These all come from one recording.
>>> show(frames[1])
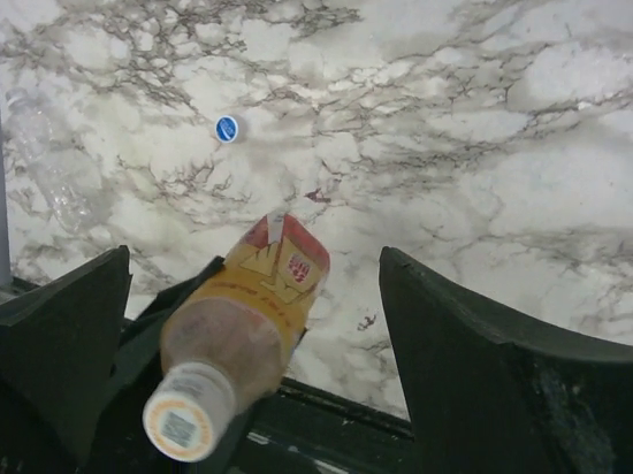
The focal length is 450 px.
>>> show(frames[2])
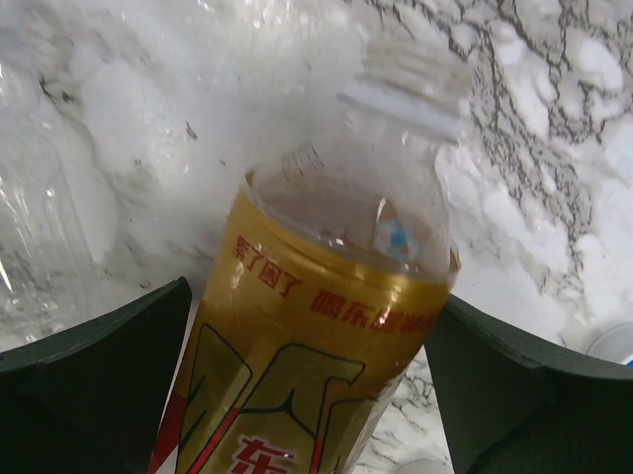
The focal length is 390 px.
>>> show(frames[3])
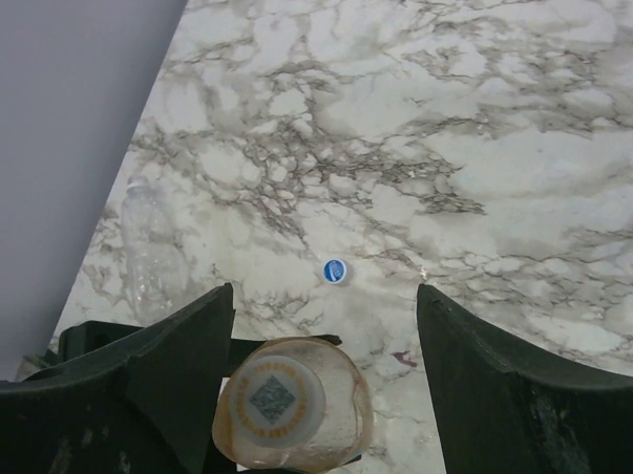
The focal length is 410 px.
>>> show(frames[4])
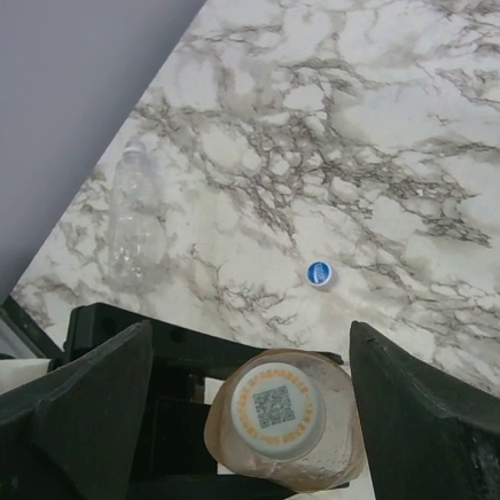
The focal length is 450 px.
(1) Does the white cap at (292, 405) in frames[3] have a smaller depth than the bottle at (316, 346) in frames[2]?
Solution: no
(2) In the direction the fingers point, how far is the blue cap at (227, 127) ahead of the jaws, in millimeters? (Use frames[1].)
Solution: around 282 mm
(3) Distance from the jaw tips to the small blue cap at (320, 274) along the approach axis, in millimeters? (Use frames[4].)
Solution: around 229 mm
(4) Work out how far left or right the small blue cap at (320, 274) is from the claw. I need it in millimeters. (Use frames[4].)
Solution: right 65 mm
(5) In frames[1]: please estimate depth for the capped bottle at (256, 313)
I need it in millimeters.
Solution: around 203 mm
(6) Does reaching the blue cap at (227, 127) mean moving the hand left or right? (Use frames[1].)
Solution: left
